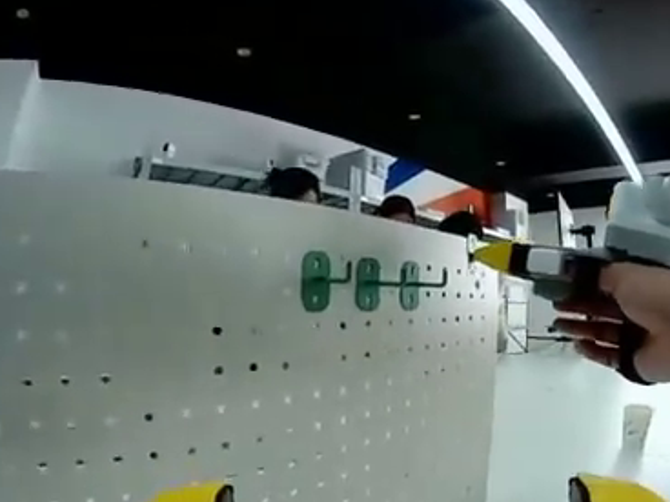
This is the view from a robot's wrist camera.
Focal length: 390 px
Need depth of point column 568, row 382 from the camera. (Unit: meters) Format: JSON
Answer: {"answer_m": 1.14}
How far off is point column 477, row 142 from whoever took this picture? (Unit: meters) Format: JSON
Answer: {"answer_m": 3.82}
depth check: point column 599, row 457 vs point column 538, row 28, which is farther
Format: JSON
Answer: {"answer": "point column 538, row 28"}
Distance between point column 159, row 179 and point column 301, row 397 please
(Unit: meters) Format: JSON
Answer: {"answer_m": 2.33}
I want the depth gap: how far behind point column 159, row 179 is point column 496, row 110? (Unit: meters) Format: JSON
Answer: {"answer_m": 0.94}
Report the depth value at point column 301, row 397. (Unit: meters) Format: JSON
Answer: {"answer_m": 0.27}
